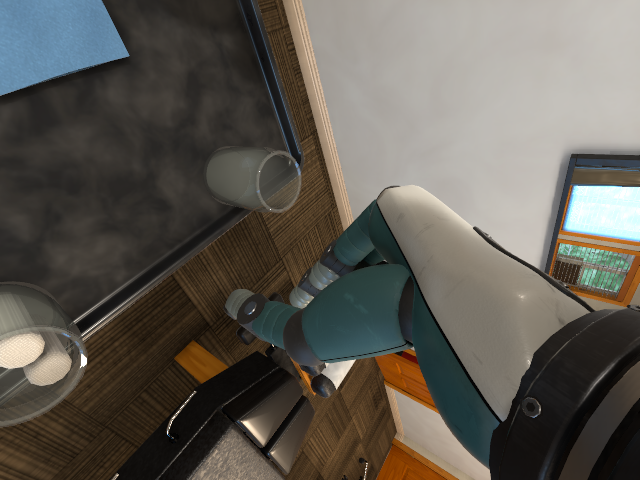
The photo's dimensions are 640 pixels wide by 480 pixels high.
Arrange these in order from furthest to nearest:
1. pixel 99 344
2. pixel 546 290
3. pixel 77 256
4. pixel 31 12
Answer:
pixel 99 344, pixel 77 256, pixel 31 12, pixel 546 290

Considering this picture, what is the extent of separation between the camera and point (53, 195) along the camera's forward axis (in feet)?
0.947

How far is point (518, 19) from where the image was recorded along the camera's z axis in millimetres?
961

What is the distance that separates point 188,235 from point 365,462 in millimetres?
3830

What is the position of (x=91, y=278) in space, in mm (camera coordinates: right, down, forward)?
(-240, 40, 326)

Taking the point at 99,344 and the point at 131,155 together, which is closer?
the point at 131,155

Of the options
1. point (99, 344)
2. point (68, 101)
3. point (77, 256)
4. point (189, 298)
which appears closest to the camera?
point (68, 101)

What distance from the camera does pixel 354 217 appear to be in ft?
6.493

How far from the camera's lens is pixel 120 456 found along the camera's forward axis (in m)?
1.217

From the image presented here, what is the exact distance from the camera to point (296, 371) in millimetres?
1352

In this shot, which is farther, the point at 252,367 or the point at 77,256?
the point at 252,367

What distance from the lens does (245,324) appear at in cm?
14.0

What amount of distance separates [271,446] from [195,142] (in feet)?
3.724

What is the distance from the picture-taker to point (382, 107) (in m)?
1.408

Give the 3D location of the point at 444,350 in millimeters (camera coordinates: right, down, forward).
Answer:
(30, 27, 75)

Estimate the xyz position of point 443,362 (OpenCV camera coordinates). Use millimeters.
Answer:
(30, 29, 74)

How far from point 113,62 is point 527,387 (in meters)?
0.398

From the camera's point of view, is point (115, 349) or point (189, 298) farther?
point (189, 298)

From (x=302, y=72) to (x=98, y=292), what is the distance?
1.499 metres

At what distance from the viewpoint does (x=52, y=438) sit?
1.026 m

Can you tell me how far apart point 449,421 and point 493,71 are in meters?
1.315

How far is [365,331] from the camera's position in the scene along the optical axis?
9.8 centimetres

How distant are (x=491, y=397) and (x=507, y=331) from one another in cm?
1.4
